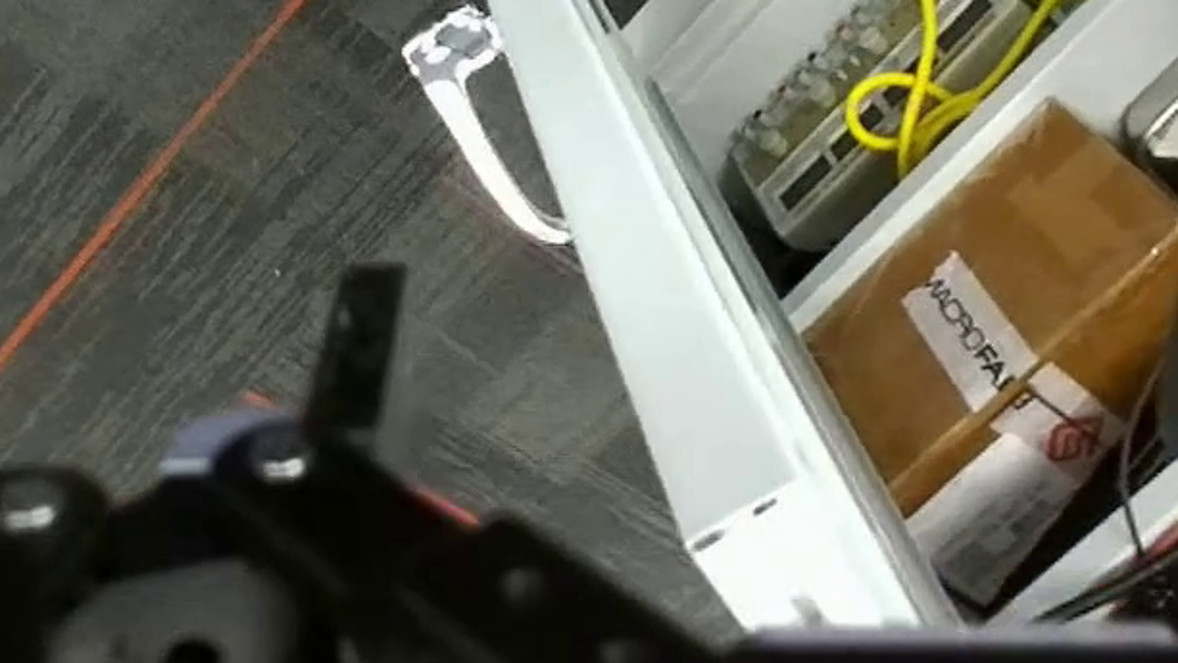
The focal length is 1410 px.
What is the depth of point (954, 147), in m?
1.023
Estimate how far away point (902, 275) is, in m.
1.012
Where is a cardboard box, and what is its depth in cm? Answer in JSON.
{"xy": [992, 343], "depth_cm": 91.9}
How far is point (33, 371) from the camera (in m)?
1.418
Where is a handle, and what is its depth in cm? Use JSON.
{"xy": [454, 50], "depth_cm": 50.5}
